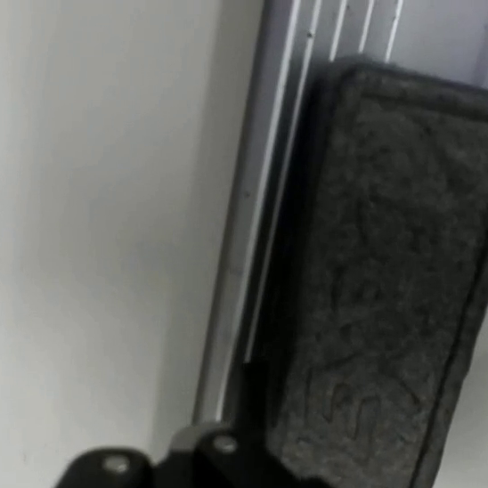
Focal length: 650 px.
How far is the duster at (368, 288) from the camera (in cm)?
16.2
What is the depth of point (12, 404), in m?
0.343
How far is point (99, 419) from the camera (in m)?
0.305
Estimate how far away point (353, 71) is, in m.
0.143
